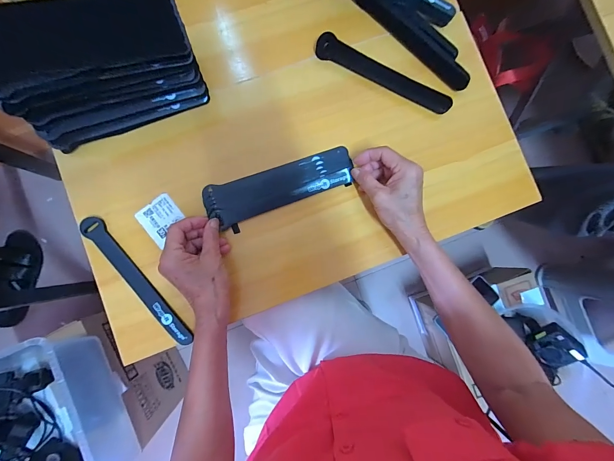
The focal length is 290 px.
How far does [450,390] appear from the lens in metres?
0.374

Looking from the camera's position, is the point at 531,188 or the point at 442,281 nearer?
the point at 442,281

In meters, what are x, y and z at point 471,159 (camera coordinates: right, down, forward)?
(0.233, -0.100, 0.408)

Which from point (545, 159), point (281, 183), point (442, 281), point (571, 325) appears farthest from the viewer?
point (545, 159)

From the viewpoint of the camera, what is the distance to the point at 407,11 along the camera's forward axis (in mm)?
392

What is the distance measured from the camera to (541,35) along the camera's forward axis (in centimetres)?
71.2

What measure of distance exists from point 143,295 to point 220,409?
0.533 feet

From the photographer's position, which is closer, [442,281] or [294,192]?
[442,281]

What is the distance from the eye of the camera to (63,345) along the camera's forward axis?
0.531 metres

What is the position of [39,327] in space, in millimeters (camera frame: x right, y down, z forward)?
(-845, 306, 910)

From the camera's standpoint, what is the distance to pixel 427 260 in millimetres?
341

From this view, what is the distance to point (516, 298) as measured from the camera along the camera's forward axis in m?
0.728

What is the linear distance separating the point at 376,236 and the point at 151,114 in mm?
337

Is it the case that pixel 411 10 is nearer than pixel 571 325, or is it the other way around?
pixel 411 10

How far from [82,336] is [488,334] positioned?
679mm

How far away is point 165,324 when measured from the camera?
1.155 ft

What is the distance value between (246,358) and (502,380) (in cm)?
37.6

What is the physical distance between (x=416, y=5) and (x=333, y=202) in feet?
0.944

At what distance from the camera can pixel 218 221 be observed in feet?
1.183

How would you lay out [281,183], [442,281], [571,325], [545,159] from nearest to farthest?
[442,281], [281,183], [571,325], [545,159]

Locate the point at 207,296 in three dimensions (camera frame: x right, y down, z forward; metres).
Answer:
(-0.108, 0.072, 0.311)

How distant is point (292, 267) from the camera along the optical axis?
392 millimetres

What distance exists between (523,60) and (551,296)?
703 mm
